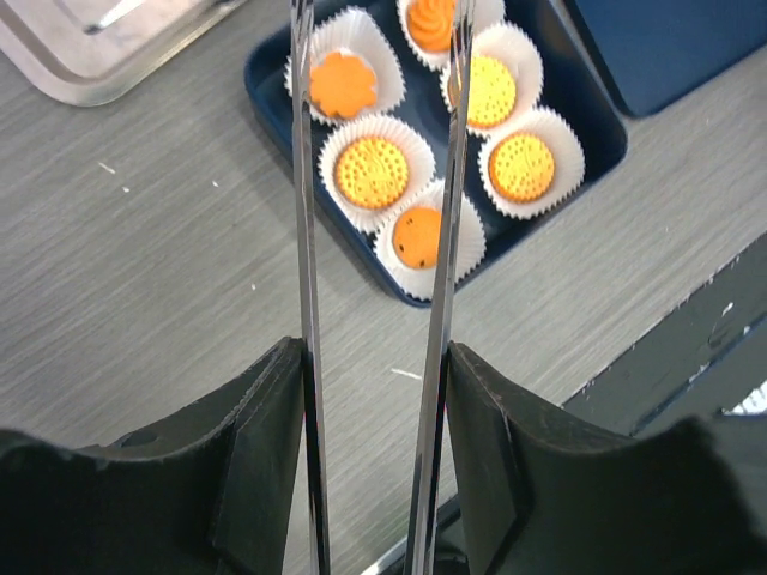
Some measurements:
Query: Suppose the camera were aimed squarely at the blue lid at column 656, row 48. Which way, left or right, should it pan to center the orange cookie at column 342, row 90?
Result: left
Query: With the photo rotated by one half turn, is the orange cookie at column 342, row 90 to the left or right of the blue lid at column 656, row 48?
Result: right
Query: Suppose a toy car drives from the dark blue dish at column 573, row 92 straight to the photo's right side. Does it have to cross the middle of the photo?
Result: no
